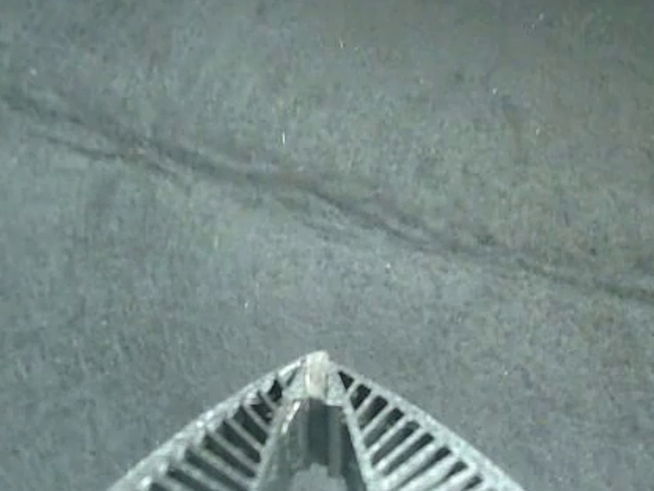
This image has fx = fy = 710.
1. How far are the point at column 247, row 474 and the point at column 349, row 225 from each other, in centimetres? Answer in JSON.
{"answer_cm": 10.5}
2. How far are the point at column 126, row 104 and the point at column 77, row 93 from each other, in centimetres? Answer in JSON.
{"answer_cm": 1.3}
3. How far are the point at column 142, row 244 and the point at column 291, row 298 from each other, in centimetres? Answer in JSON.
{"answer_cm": 4.0}
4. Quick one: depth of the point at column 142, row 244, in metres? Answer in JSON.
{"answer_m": 0.187}
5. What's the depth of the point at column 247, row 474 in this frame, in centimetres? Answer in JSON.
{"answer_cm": 10.1}
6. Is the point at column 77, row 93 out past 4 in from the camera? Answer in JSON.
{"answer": true}
